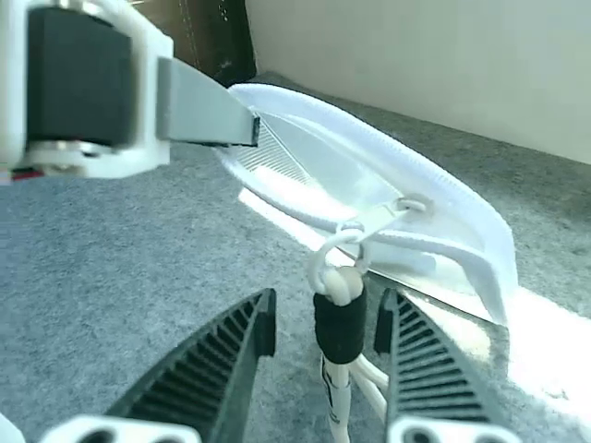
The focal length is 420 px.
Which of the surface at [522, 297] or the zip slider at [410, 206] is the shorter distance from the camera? The zip slider at [410, 206].
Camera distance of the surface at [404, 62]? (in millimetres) 525 millimetres.
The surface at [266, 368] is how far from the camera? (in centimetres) 28.1 centimetres.
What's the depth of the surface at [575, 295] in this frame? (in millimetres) 300 millimetres.
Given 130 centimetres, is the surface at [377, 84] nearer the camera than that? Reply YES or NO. YES.
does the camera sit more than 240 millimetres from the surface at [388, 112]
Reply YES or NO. YES.
